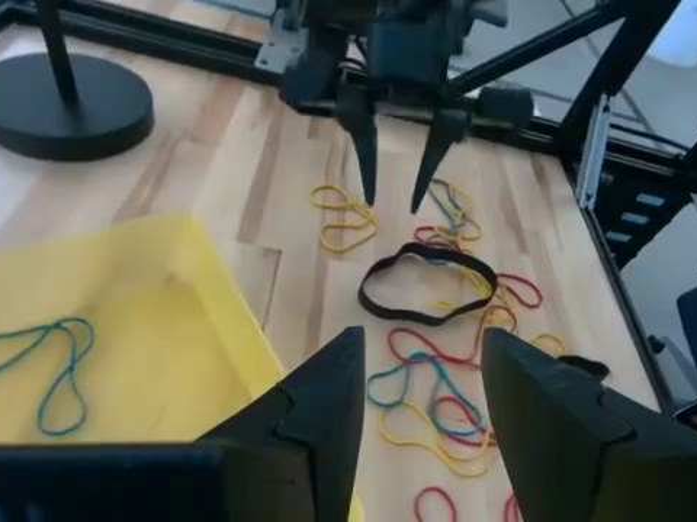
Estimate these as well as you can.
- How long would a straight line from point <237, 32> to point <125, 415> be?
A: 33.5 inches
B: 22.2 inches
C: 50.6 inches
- B
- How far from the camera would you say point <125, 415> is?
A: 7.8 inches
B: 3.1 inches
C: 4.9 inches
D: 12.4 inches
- D
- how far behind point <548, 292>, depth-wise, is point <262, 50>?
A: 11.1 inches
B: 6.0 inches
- B
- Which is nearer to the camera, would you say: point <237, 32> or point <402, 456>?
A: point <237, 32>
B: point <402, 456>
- B
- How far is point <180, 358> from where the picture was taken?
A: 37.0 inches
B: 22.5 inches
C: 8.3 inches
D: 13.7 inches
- D
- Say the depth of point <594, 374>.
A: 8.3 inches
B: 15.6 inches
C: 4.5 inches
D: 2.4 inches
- B
